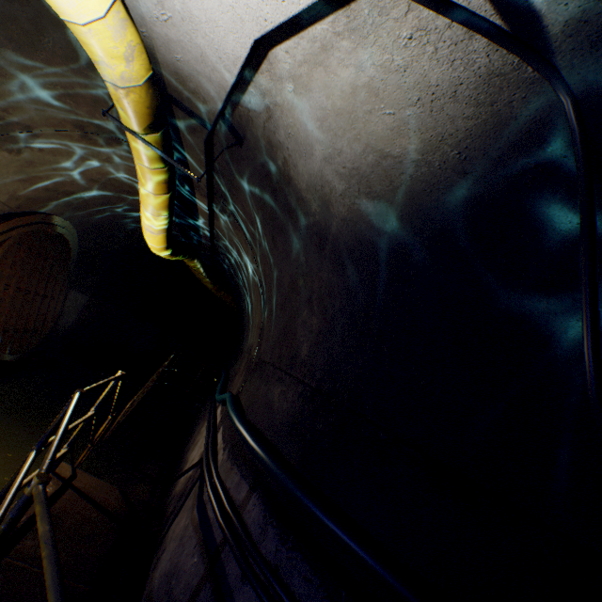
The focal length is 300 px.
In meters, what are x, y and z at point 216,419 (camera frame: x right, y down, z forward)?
(-1.27, 1.79, 4.55)

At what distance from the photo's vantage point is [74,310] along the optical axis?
872 cm

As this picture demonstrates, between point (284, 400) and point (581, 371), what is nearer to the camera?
point (581, 371)

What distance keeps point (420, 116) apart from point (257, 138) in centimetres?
150

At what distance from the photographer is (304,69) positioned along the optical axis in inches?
71.9

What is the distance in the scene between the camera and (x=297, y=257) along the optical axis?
2.77m

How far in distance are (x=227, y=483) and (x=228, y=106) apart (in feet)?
10.6

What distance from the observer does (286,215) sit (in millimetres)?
2775

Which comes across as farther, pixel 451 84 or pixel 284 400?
pixel 284 400

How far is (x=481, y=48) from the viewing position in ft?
4.11

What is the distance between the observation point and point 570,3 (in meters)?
1.05

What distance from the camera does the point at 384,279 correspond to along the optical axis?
6.53 feet

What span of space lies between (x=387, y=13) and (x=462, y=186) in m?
0.87

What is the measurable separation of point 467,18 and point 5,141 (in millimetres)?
5104

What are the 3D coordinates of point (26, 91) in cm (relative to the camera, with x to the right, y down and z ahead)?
(-291, -222, 320)

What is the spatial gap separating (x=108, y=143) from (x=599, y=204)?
5117 millimetres

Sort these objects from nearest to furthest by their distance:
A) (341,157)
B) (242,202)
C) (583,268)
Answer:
(583,268)
(341,157)
(242,202)

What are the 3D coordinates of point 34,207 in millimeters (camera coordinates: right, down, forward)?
(-4461, -1566, 5035)

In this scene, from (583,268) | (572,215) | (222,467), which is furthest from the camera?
(222,467)

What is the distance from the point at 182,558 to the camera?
8.13ft

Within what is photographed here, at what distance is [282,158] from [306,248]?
754mm

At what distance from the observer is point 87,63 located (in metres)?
2.88

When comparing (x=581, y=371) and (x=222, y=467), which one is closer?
(x=581, y=371)
